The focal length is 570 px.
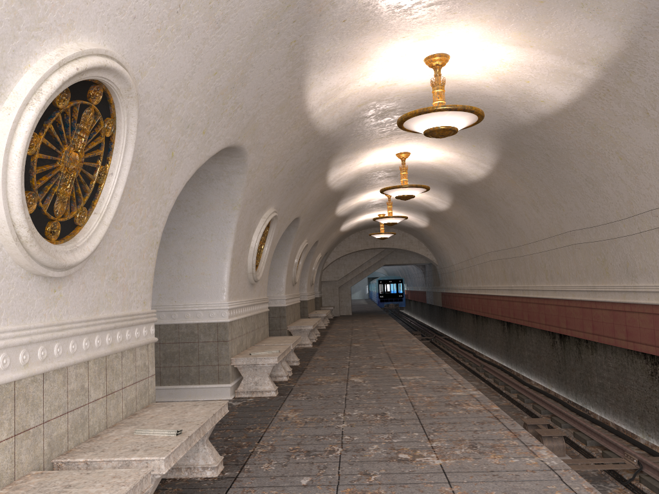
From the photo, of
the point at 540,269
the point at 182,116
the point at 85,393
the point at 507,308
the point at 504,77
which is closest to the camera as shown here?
the point at 85,393

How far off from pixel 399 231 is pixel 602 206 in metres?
17.5

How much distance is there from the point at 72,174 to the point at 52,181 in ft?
0.51

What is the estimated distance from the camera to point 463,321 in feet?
71.7

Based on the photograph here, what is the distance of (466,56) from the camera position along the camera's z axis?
668cm

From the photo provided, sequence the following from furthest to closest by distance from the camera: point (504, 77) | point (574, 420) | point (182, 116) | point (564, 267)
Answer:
point (564, 267), point (574, 420), point (504, 77), point (182, 116)

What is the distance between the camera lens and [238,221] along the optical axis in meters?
7.23

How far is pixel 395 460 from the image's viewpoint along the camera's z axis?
443 centimetres

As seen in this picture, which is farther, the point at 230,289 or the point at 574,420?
the point at 574,420

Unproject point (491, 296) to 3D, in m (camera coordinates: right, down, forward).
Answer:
(4.73, 1.46, 16.67)

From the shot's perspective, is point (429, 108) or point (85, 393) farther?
point (429, 108)

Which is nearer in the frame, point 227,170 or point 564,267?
point 227,170

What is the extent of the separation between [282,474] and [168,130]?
265 centimetres

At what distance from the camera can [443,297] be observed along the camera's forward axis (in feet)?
84.5

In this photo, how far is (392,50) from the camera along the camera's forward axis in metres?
6.30

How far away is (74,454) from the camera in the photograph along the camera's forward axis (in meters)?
3.10

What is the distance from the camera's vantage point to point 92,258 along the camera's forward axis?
3530mm

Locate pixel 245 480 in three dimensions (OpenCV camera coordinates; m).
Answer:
(-0.60, 1.68, 4.10)

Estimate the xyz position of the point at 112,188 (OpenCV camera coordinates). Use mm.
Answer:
(-1326, -359, 3483)

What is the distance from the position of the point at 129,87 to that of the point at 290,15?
6.05 feet

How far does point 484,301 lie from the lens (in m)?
17.5

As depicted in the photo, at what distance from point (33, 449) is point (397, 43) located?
5.09 m

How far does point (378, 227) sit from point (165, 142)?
71.9ft
